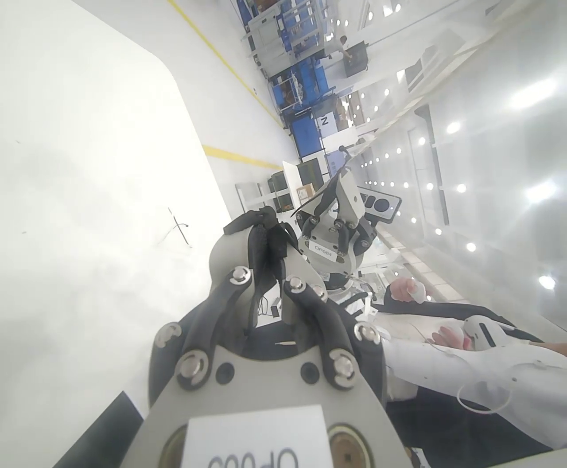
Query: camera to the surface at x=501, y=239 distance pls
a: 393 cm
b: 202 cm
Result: a
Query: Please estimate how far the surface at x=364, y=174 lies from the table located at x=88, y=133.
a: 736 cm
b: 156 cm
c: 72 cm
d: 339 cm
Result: a
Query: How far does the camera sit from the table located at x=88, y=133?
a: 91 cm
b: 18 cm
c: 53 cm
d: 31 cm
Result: d
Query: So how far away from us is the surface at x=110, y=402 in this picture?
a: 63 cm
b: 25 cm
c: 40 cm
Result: b
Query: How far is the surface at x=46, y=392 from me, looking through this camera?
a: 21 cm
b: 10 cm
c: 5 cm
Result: a
